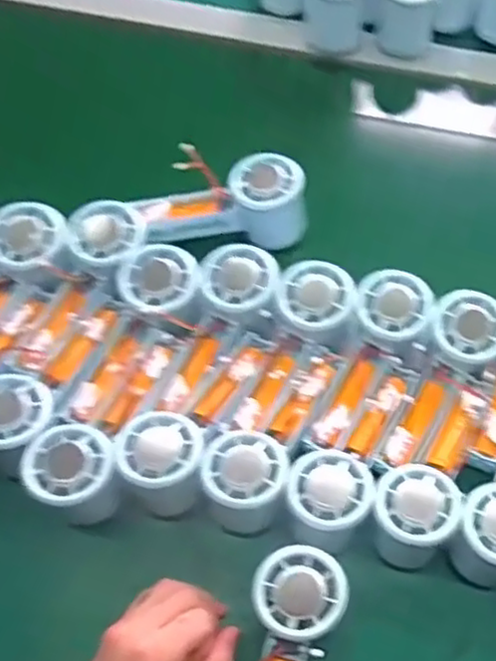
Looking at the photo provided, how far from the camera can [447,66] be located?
2.527 feet

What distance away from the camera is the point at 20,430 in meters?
0.483

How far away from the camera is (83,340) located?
1.786 ft

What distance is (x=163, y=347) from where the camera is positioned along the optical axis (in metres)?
0.534

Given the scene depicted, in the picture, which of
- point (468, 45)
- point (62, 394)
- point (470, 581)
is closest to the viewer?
point (470, 581)

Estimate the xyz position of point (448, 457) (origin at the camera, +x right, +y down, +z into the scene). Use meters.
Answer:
(0.146, 0.093, 0.476)

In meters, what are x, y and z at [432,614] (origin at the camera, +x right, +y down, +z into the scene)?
(0.129, 0.201, 0.448)

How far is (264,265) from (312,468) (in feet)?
0.541

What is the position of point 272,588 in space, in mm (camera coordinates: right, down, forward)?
(15, 163, 415)

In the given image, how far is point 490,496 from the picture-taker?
0.435 m

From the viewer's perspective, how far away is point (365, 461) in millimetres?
468

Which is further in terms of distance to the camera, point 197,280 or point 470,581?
point 197,280

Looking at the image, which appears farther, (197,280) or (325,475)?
(197,280)

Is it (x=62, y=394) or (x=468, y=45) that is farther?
(x=468, y=45)

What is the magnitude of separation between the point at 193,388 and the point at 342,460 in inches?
5.01

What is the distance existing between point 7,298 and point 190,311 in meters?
0.134

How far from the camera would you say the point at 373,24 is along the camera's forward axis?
2.430 feet

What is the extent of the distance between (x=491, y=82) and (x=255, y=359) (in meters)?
0.470

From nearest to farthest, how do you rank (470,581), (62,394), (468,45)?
(470,581) < (62,394) < (468,45)

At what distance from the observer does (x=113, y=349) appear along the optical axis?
532 mm

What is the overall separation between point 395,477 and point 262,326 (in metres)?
0.162

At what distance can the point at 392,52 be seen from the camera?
758 millimetres

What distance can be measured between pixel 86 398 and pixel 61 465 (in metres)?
0.066
